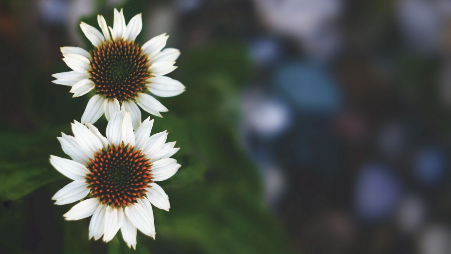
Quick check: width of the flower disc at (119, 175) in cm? 3.6
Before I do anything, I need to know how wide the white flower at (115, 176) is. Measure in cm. 7.3
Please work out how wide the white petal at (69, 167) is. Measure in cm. 1.0
